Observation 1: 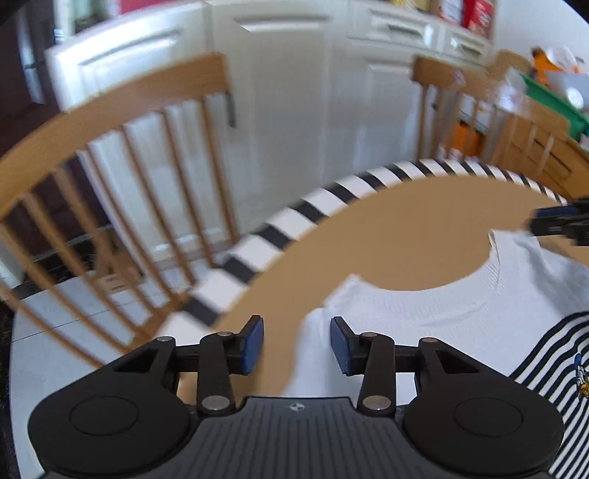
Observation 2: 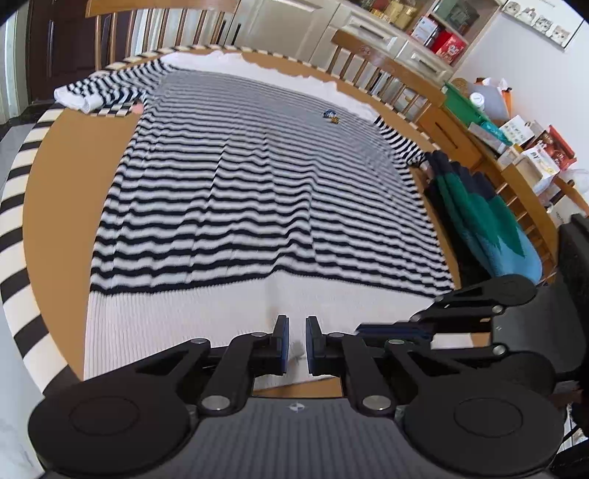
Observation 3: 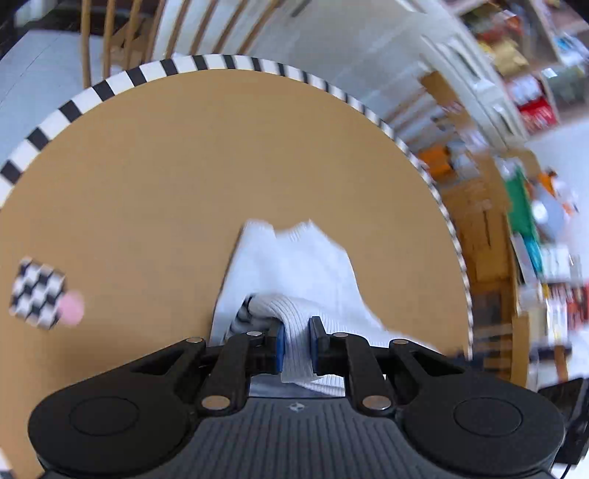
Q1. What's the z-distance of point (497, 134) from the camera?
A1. 1060 mm.

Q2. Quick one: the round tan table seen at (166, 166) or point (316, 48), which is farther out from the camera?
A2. Point (316, 48).

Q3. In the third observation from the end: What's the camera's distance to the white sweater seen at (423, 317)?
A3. 174 mm.

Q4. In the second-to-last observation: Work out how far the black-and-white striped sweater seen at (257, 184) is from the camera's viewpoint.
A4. 265 mm.

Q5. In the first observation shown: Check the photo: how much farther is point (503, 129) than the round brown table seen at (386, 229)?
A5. 480 mm.

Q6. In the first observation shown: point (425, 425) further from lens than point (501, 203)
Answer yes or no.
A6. No.

